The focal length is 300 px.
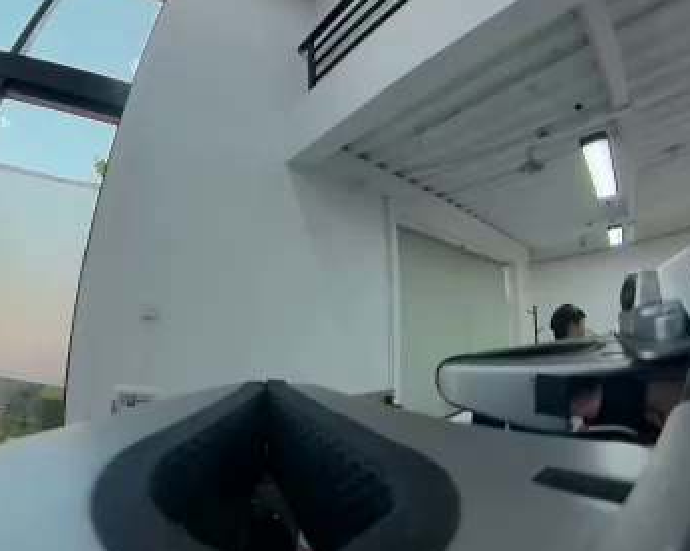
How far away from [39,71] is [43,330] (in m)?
1.71

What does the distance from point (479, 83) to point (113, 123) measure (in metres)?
2.39

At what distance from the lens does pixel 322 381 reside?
2.04m

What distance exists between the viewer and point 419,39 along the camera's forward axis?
1283mm

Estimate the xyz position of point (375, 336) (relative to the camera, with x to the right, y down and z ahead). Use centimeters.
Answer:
(24.7, 49.0, 249.5)

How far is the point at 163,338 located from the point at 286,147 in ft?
5.15

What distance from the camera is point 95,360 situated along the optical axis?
1105mm

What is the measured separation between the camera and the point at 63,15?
43.47 inches

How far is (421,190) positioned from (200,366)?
272.5cm

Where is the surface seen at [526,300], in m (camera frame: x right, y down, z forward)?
(3.149, 0.478, 5.229)

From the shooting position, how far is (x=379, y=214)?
276.8cm

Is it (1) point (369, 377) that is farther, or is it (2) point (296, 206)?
(1) point (369, 377)

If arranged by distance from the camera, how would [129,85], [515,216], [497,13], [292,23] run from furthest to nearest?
[515,216] > [292,23] > [129,85] > [497,13]

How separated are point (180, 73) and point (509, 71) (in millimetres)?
2067

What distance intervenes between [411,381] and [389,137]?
7.241 feet

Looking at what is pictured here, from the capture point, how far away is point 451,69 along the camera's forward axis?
130.6 centimetres

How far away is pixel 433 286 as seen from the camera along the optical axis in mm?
3500

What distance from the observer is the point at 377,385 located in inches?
95.64

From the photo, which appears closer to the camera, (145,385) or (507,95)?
(145,385)

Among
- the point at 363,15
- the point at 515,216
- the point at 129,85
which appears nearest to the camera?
the point at 129,85

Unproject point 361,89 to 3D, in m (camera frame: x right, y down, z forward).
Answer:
(0.138, -1.046, 1.564)

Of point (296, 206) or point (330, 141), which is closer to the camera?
point (330, 141)

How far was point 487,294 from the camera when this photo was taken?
457.8 cm
